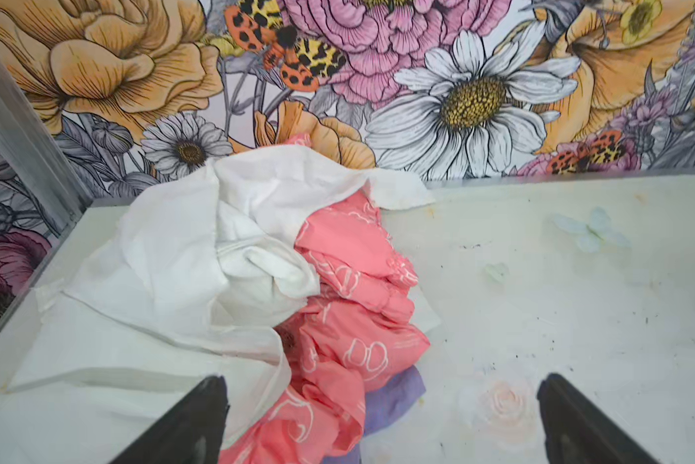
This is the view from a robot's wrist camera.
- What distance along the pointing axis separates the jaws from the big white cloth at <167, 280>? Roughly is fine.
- around 0.14 m
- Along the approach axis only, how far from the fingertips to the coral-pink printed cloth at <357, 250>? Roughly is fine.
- around 0.19 m
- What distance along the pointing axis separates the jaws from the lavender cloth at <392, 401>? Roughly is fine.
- around 0.15 m
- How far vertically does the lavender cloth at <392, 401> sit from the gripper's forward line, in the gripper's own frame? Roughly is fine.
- down by 0.21 m
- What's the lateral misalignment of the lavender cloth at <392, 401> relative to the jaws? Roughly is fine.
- right by 0.01 m
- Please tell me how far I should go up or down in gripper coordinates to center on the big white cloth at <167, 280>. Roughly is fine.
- down by 0.07 m
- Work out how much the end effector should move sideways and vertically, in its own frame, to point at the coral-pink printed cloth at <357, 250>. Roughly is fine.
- left by 0.02 m, down by 0.08 m
